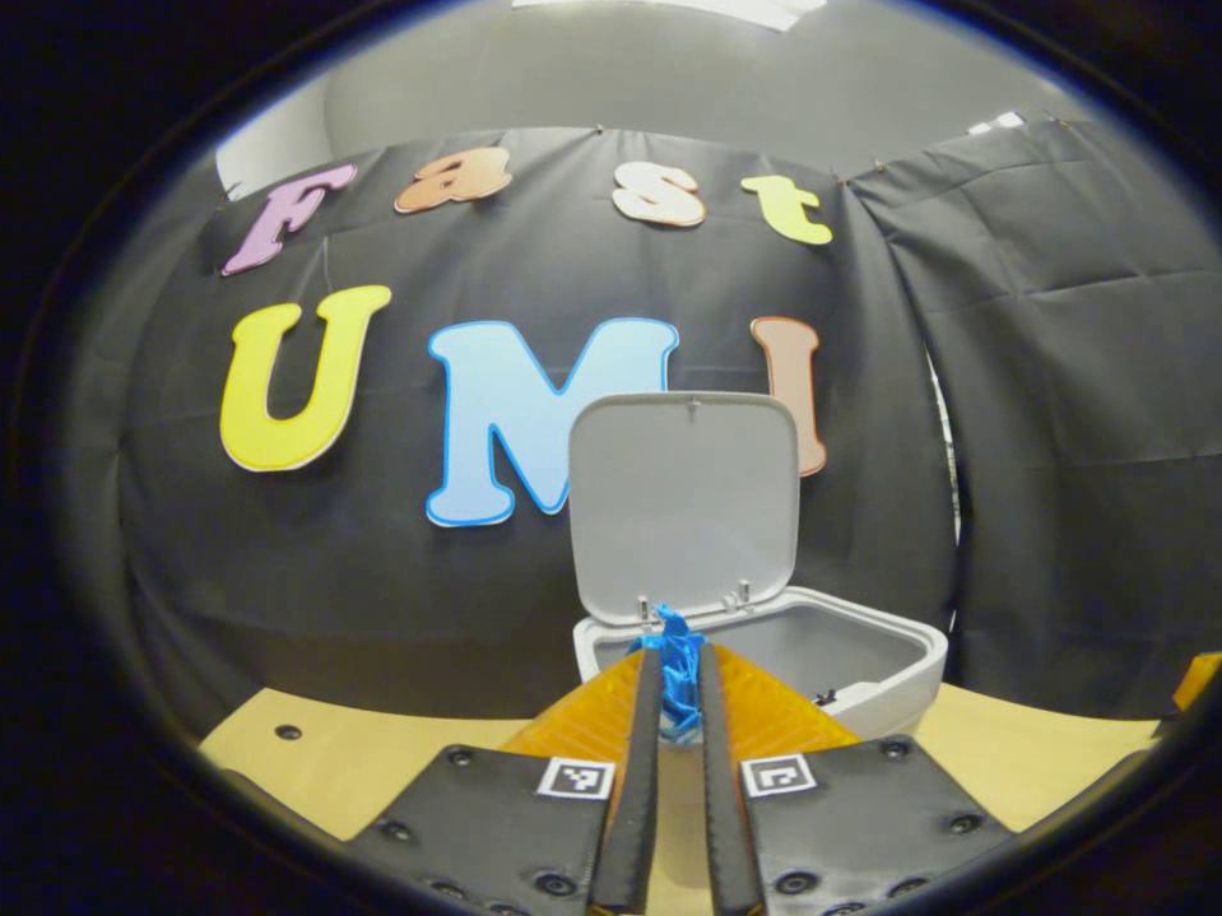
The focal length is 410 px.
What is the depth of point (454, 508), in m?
0.501
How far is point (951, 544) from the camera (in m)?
0.712
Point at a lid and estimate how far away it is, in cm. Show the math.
Location: (649, 522)
Endpoints: (570, 513), (798, 499)
Size in the image = sqrt((798 - 570)^2 + (513 - 499)^2) = 228 px
True size: about 20.5 cm
Depth = focal length * true size / size in the image = 410 * 20.5 / 228 = 36.9 cm
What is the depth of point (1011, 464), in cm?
55.3
